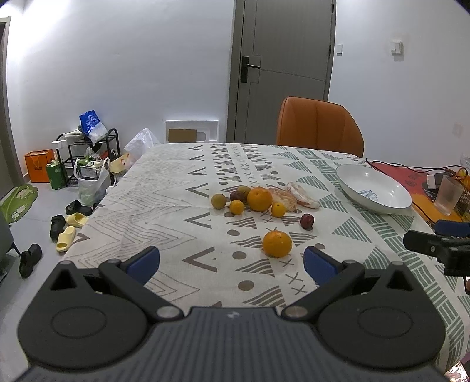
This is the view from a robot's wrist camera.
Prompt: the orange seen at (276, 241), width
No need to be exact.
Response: 0.04m

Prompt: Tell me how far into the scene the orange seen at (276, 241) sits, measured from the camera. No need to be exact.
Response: 0.27m

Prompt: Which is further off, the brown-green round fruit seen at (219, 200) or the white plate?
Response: The white plate

